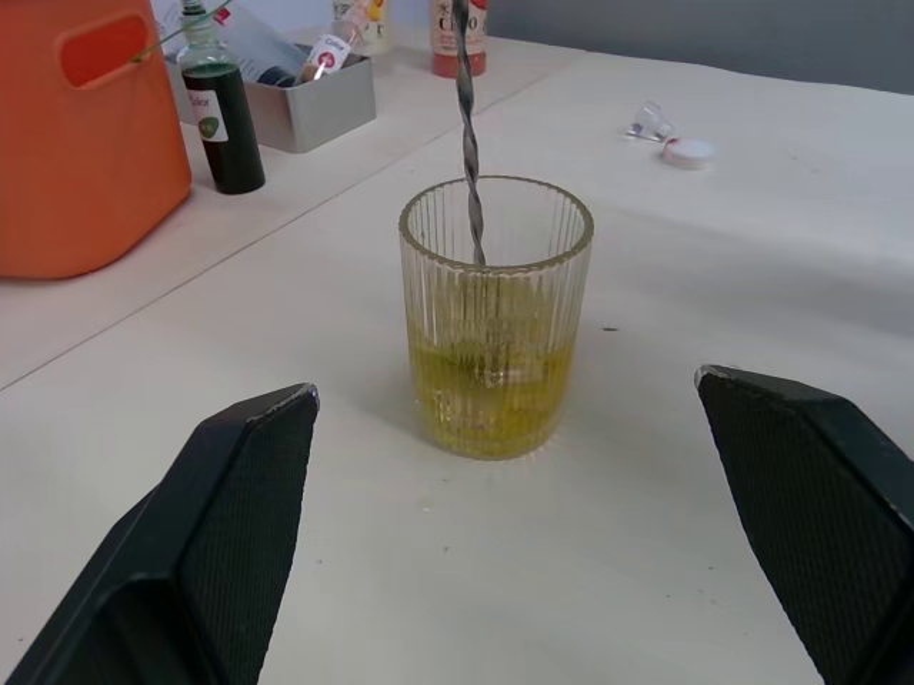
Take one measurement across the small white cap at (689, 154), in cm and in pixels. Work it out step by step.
True span ≈ 3.9 cm
Opposite edges: (661, 154), (714, 154)
Span in the image = 714 − 661 = 53 px
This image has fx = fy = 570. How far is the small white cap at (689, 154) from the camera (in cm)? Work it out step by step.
Depth = focal length × true span / span in the image = 570 × 3.9 / 53 = 41.9 cm
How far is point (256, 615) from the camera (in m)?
0.07
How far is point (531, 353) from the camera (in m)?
0.20
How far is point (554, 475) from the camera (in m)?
0.23
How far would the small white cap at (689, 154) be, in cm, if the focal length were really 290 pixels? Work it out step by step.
Depth = focal length × true span / span in the image = 290 × 3.9 / 53 = 21.3 cm
